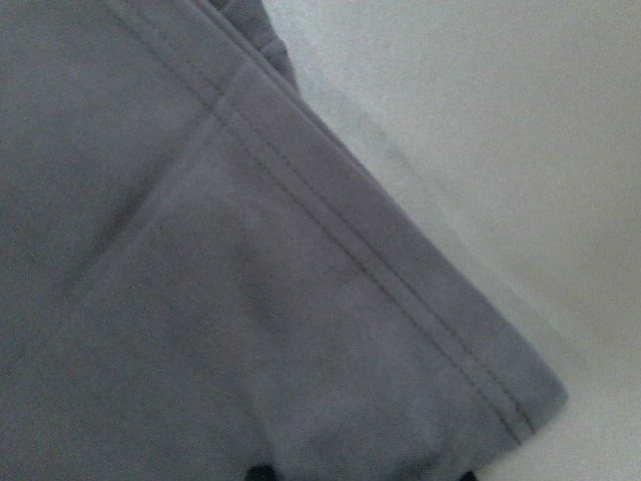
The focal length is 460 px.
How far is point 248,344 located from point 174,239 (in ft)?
0.13

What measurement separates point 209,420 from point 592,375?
11.9cm

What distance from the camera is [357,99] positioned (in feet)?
0.49

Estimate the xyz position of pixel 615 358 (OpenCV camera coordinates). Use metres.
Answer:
(0.091, 0.037, 0.143)

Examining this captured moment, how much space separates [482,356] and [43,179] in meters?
0.15

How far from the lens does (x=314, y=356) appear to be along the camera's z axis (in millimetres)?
141

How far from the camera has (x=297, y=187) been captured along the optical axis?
0.14m

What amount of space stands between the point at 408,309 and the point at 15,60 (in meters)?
0.15

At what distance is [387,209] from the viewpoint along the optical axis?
143 mm

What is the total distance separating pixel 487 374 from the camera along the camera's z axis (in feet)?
0.45

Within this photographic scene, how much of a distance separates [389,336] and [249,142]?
0.07 metres

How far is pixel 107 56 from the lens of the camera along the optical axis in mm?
152

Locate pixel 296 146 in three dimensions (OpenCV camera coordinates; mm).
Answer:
(-8, -29, 144)

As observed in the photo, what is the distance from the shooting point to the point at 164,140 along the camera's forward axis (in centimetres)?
14.6

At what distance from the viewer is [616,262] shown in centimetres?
14.4

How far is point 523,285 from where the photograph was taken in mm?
145

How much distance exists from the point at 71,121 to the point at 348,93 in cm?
8.9

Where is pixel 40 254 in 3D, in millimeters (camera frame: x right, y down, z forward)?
(-89, 5, 147)
